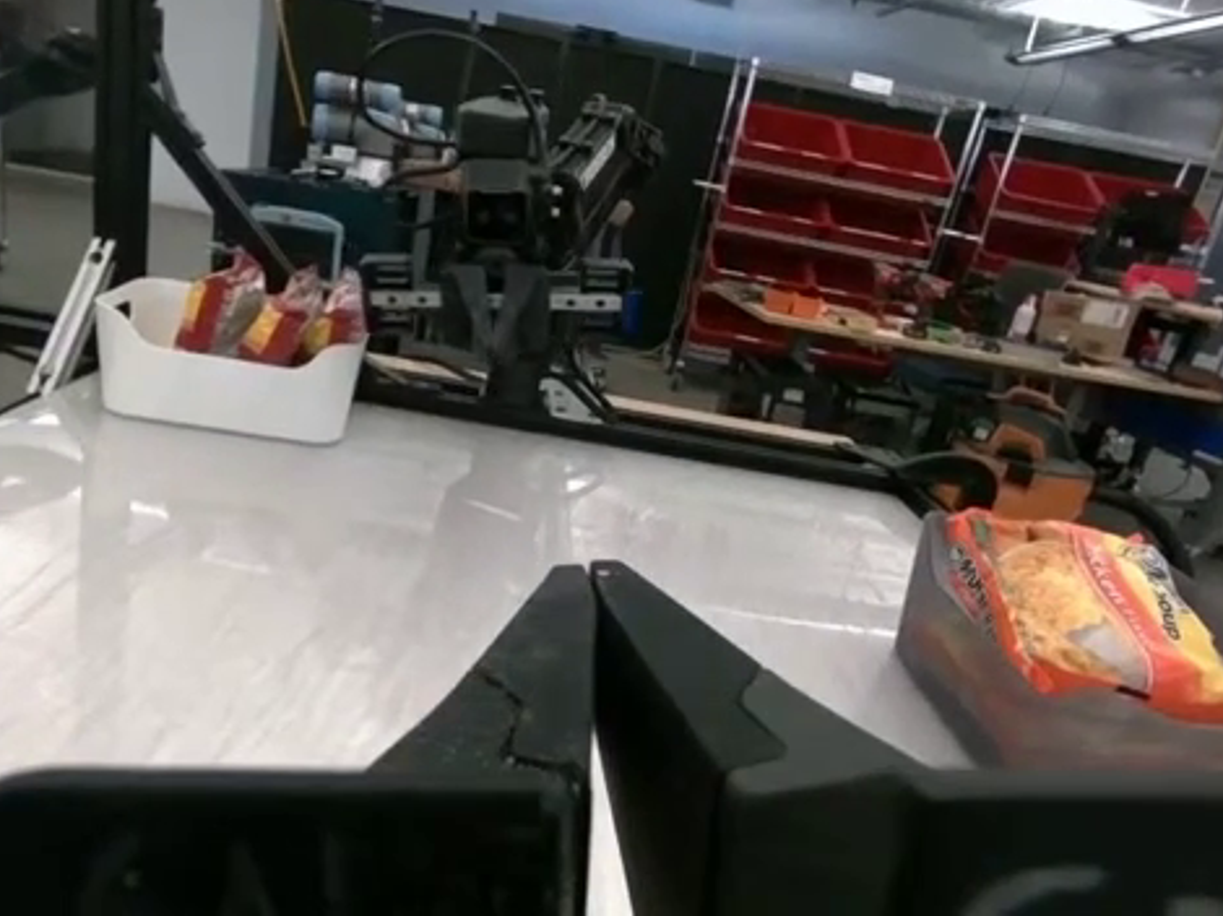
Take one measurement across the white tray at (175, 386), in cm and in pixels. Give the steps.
Actual size ~ 18.1 cm
Edge pixels: (99, 340), (354, 379)
Apparent size = sqrt((354 - 99)**2 + (379 - 340)**2) = 258 px
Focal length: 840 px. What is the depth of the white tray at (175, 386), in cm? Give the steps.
Distance = focal length * actual size / apparent size = 840 * 18.1 / 258 = 58.9 cm
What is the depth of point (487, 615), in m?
0.447
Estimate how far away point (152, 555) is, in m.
0.441
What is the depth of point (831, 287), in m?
4.013
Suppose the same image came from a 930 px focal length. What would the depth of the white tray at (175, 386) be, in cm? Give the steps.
Distance = focal length * actual size / apparent size = 930 * 18.1 / 258 = 65.2 cm
